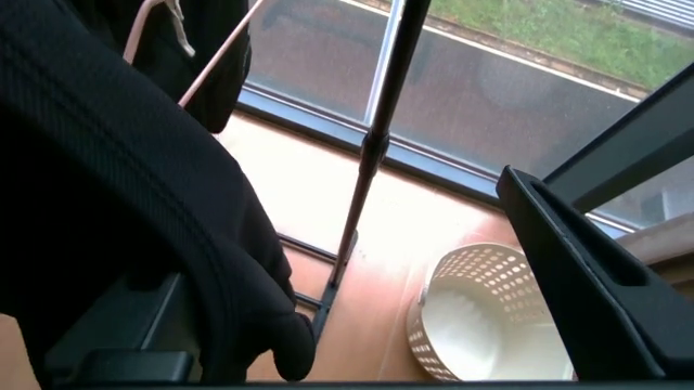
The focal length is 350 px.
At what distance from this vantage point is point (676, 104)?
78.8 cm

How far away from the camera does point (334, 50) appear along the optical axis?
1115mm

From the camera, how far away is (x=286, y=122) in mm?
1382

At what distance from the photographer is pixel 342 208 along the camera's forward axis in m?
1.28

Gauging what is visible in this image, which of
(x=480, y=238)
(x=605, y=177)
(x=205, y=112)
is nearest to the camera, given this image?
(x=205, y=112)

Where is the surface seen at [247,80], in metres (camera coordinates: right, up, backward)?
(-0.392, 0.461, -1.400)

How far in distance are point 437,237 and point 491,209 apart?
262mm

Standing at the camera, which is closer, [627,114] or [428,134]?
[627,114]

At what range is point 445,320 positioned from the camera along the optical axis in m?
1.13

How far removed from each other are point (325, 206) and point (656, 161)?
0.93 metres

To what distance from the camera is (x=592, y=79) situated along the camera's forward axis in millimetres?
895

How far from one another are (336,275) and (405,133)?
24.46 inches

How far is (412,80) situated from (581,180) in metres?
0.59

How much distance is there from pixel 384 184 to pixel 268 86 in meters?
0.60

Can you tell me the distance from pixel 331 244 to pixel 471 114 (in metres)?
0.63

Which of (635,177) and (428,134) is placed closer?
(635,177)

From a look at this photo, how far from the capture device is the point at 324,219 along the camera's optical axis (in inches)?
49.45

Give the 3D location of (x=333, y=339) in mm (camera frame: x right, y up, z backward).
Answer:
(-38, -447, -1085)

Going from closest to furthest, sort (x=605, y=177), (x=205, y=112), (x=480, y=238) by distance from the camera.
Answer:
(x=205, y=112) < (x=605, y=177) < (x=480, y=238)

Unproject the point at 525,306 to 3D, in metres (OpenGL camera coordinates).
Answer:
(0.524, -0.323, -1.018)

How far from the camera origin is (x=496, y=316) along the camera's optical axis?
1126 millimetres

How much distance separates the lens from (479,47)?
0.93m

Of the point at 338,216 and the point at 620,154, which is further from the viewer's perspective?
the point at 338,216
